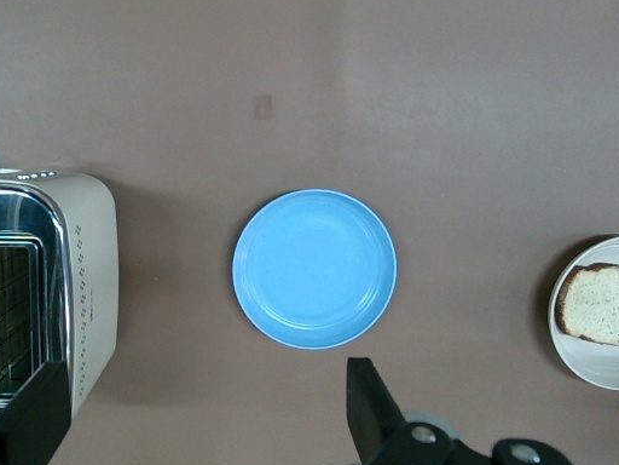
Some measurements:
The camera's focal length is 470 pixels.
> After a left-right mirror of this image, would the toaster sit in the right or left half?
right
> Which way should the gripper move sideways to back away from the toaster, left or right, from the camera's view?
right
